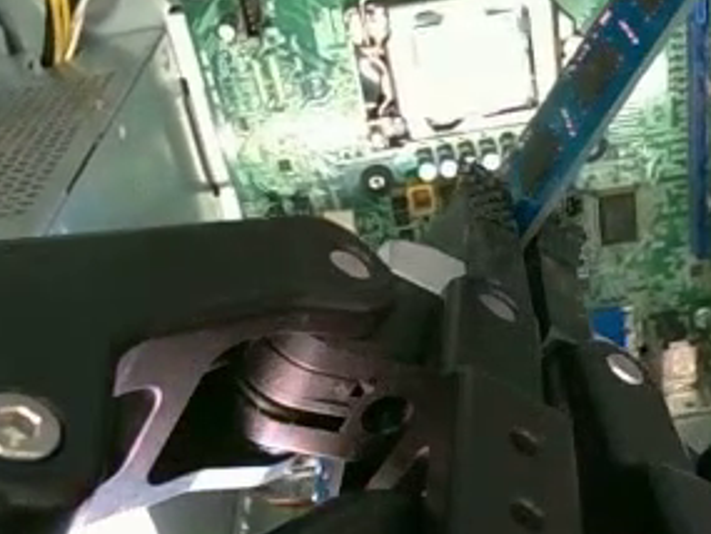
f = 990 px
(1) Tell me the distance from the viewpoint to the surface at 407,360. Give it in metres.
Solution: I'd estimate 0.117 m.
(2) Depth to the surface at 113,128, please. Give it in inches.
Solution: I'd say 10.3 in.
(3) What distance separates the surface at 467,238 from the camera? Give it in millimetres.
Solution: The camera is 144 mm from the surface at 467,238.
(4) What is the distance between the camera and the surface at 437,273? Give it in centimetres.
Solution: Its depth is about 13.5 cm.
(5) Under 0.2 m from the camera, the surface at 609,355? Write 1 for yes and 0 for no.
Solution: 1
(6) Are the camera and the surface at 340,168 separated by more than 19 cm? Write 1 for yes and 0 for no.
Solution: 1
